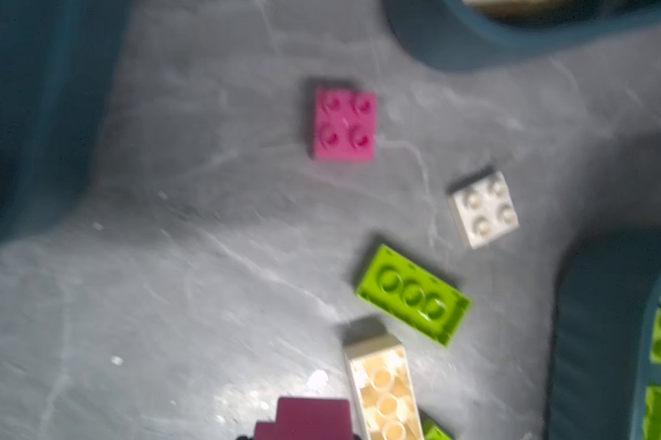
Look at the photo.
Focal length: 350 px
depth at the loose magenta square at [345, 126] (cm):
18
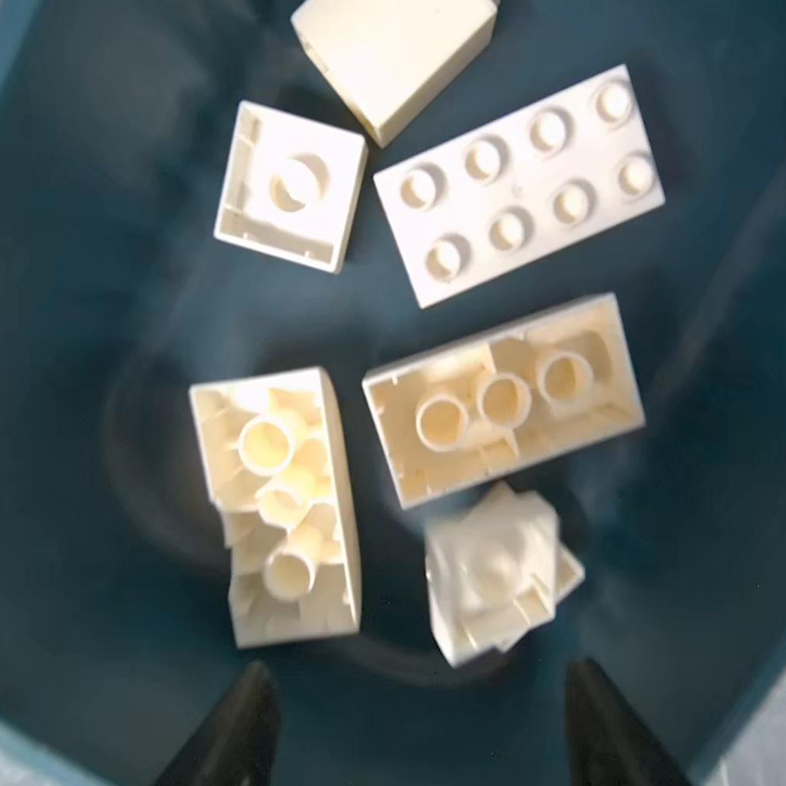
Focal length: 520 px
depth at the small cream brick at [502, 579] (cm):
13
